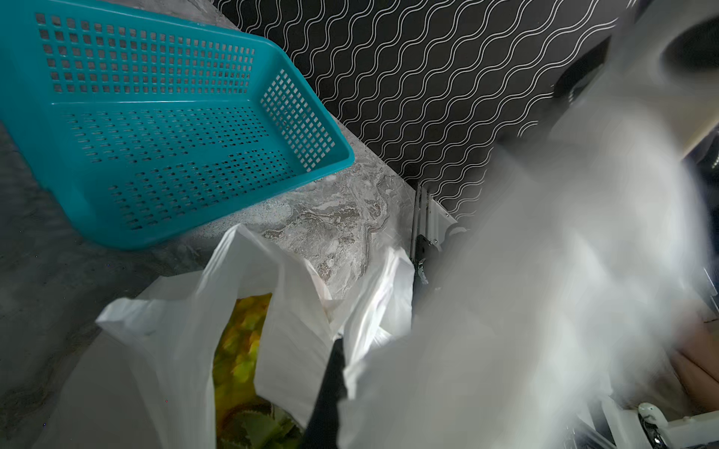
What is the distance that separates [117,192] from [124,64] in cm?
15.3

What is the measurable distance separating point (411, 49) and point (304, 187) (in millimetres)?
386

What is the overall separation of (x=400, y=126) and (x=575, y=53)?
370 millimetres

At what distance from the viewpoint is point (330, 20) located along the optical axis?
0.58 m

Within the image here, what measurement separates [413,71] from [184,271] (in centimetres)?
58.8

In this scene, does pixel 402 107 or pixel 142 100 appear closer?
pixel 142 100

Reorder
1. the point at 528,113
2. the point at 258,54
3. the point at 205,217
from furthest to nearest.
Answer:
the point at 528,113
the point at 258,54
the point at 205,217

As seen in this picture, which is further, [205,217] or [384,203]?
[384,203]

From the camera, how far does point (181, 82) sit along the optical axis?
0.38 m

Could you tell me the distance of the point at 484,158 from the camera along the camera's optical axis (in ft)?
2.20

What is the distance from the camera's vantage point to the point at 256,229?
14.47 inches

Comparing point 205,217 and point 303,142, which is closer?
point 205,217

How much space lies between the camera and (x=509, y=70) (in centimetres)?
53.7

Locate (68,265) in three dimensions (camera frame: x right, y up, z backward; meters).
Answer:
(-0.267, -0.046, -0.234)

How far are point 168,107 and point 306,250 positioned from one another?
28.6cm

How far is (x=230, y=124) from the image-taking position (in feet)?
1.42

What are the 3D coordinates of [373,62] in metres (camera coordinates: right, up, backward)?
(0.047, 0.342, -0.606)

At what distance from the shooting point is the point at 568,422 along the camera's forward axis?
0.291ft

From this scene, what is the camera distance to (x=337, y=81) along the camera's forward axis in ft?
2.17

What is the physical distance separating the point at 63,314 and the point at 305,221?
0.28m

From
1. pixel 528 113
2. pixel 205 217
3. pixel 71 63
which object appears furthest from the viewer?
pixel 528 113

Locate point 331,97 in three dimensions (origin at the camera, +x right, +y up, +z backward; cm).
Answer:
(-6.2, 30.1, -69.3)

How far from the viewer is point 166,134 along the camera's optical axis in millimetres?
352
